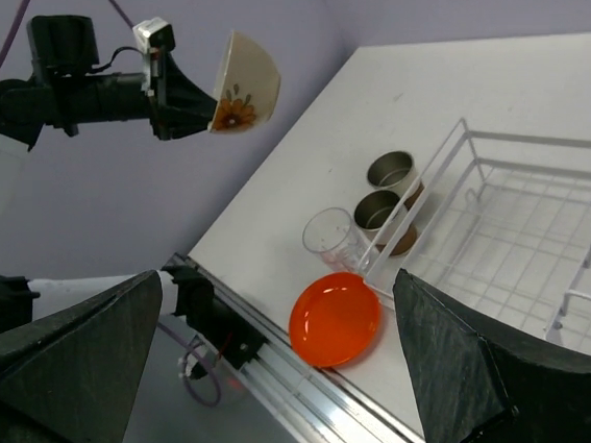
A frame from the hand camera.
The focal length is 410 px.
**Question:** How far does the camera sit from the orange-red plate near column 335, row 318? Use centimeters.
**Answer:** 62.3 cm.

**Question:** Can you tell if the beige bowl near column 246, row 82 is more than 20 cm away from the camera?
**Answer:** Yes.

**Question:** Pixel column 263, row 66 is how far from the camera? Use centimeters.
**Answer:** 43.3 cm.

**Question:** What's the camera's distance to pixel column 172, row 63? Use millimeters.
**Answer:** 520 mm.

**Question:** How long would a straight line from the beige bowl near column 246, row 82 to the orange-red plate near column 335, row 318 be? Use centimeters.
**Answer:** 37.0 cm.

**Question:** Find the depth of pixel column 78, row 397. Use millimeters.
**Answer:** 91 mm.

